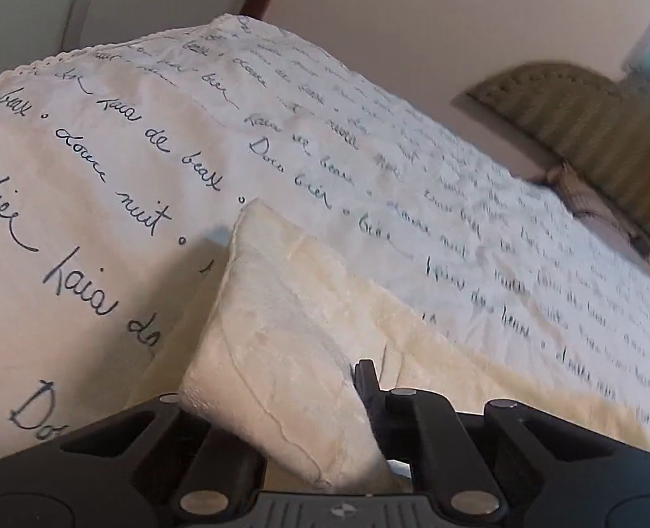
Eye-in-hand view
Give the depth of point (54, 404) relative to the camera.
Estimated at 15.5 centimetres.
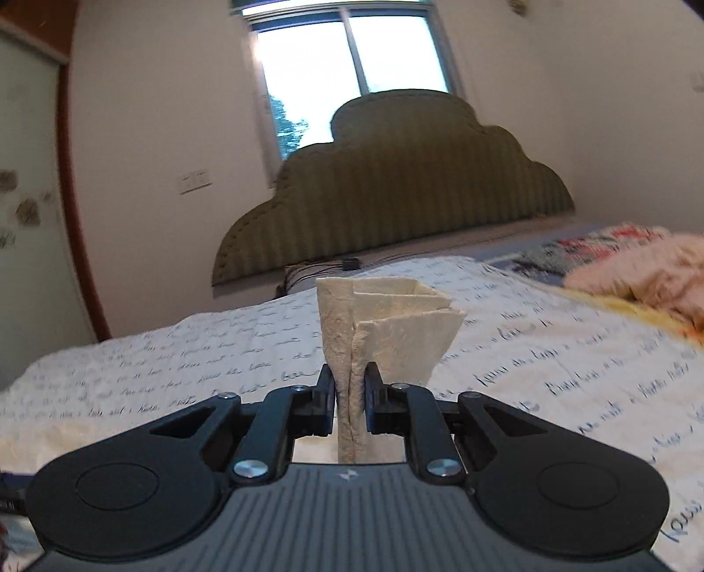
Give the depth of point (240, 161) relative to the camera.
Estimated at 146.5 centimetres.
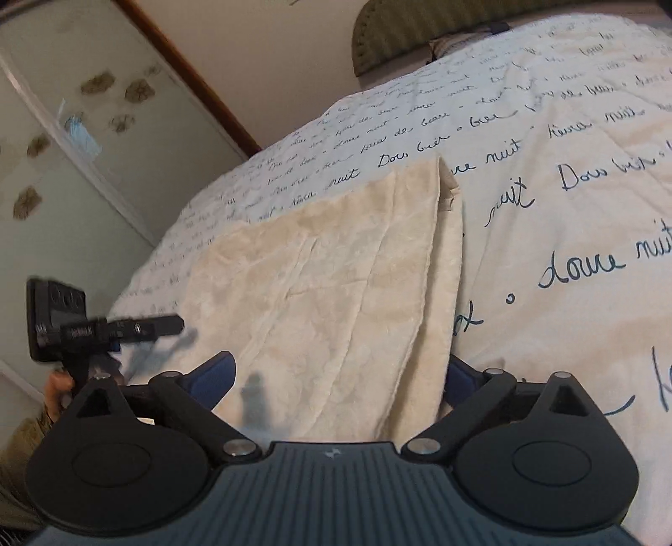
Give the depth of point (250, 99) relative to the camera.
Estimated at 148.3 centimetres.
